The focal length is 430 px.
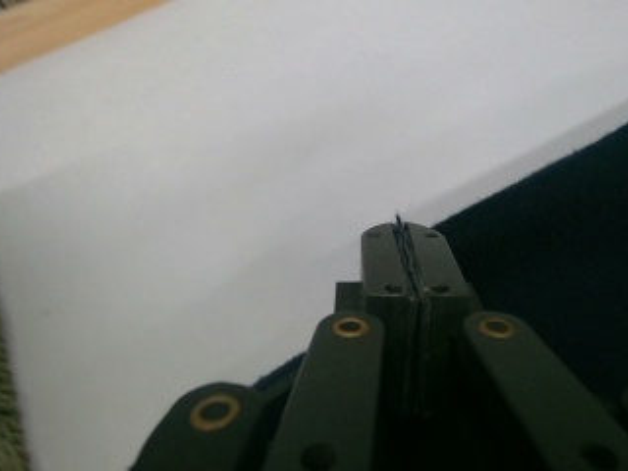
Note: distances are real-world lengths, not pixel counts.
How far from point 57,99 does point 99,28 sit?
0.080m

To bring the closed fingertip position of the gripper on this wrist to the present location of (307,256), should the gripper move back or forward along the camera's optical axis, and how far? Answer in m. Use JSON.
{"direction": "forward", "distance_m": 0.041}

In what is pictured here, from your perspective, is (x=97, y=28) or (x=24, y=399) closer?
(x=24, y=399)

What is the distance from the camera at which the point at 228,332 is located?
144 millimetres

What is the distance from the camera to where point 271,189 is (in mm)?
168

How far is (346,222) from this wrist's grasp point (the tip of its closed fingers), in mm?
47

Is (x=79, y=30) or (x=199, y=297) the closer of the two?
(x=199, y=297)

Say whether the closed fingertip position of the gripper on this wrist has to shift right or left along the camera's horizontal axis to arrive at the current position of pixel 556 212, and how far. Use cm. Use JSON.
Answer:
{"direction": "right", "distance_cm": 5.0}

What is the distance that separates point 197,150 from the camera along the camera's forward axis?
184 mm

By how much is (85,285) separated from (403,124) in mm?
135

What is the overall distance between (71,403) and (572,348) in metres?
0.149

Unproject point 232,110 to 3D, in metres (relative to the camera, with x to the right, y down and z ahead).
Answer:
(-0.035, -0.055, 0.191)

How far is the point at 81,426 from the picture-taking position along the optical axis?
5.44 inches

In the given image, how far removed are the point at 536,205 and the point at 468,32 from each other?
114mm

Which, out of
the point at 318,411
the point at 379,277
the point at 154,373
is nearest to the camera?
the point at 318,411

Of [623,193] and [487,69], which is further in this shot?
[487,69]

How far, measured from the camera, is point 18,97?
0.217m

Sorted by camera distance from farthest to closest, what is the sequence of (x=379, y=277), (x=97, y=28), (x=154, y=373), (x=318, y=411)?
(x=97, y=28)
(x=154, y=373)
(x=379, y=277)
(x=318, y=411)

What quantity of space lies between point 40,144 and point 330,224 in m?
0.138

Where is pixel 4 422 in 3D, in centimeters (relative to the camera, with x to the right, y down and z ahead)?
(-9.0, 5.5, 13.4)

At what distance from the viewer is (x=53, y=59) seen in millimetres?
227

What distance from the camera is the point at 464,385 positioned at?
0.238 ft

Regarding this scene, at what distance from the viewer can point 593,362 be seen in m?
0.098

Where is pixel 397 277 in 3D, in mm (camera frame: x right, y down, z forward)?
(17, 9, 86)

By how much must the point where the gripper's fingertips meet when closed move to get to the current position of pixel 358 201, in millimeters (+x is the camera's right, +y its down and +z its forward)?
(-4, -20, 47)

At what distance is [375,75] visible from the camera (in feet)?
0.618
